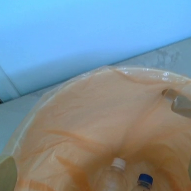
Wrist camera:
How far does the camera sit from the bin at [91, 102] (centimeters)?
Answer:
28.4 centimeters
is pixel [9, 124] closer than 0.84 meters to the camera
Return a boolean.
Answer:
true
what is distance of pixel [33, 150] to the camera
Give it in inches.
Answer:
9.3 inches
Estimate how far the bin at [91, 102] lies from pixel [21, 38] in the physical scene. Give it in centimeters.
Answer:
34.1 centimeters
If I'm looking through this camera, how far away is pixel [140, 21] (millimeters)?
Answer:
596 millimeters
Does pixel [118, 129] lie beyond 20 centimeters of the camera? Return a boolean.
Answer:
true
